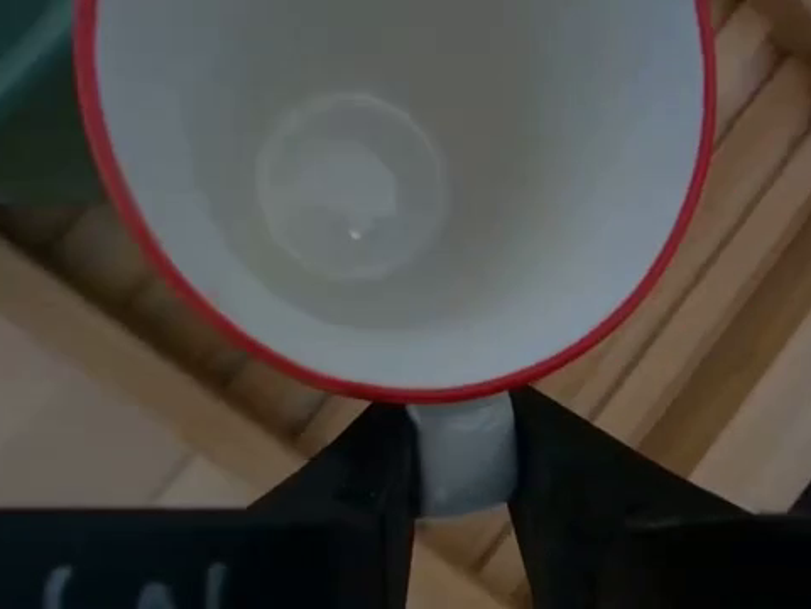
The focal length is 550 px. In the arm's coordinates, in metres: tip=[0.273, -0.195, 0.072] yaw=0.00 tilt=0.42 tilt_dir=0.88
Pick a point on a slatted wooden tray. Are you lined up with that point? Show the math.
Slatted wooden tray: pixel (730, 381)
Spot straight below the gripper: (383, 361)
Offset right in the picture ~ 0.118 m
Offset up in the picture ~ -0.009 m
Picture right, in the arm's axes = (cos(yaw), sin(yaw)) = (cos(0.00), sin(0.00)) = (1.000, 0.000)
Picture up, in the arm's axes = (-sin(yaw), cos(yaw)) = (0.000, 1.000)
Move = offset right * picture right + offset up * picture up = 0.118 * (1.000, 0.000) + (-0.009) * (0.000, 1.000) = (0.118, -0.009) m
Goal = tip + move = (0.273, -0.195) + (0.118, -0.009) = (0.391, -0.204) m
Distance to move = sqrt(0.118**2 + (-0.009)**2) = 0.118 m
Lined up (within 0.02 m)? 0.118 >= 0.02, so no
